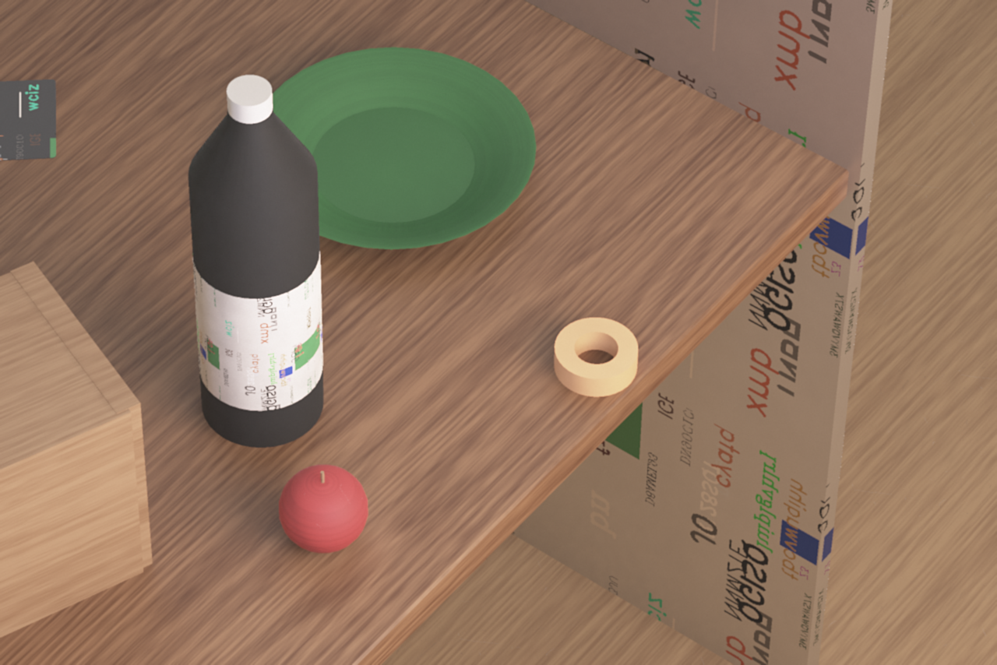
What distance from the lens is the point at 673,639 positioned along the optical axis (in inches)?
145.95

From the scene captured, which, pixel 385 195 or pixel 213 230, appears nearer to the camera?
pixel 213 230

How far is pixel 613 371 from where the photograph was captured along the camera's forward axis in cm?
301.4

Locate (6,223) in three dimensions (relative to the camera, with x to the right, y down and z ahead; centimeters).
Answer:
(-36.8, -8.1, 313.2)

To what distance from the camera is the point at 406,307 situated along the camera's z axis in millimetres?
3080

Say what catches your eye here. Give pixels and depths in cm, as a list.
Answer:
- plate [407,145]: 318.9 cm

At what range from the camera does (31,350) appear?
2819 mm

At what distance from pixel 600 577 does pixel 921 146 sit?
2.134 ft

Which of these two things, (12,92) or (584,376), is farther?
(12,92)

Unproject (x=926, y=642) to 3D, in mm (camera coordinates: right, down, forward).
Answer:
(379, 274, 3709)

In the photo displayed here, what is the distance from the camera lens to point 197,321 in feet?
9.632

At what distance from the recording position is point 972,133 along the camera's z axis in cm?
414.6

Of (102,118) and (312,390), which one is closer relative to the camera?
(312,390)

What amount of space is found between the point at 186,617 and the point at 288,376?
0.188 meters

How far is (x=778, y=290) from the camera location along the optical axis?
3326 millimetres

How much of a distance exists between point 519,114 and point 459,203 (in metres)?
0.093

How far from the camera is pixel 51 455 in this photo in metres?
2.767

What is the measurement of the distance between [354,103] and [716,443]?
492mm
